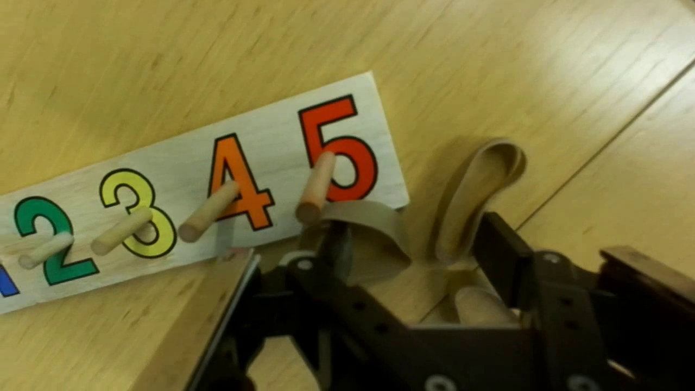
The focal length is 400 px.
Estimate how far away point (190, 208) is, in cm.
16.8
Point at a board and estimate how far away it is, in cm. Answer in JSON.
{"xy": [259, 148], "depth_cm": 15.9}
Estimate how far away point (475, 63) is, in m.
0.149
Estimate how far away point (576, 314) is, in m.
0.089
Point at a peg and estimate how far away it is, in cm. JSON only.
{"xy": [112, 238], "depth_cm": 15.1}
